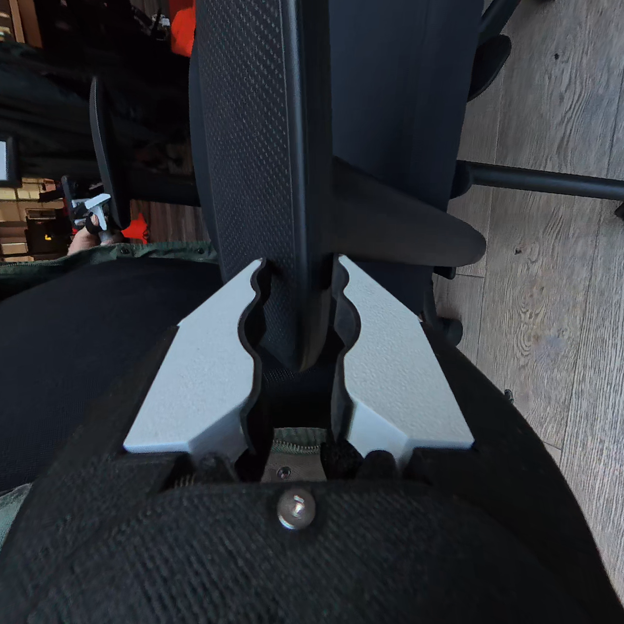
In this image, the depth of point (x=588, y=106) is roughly 48.9 centimeters.
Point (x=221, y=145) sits 15.8 centimeters from the camera.
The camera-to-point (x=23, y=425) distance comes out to 35.8 centimeters.
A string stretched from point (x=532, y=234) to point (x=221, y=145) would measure 62.7 centimeters.
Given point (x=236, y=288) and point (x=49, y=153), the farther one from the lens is point (x=49, y=153).
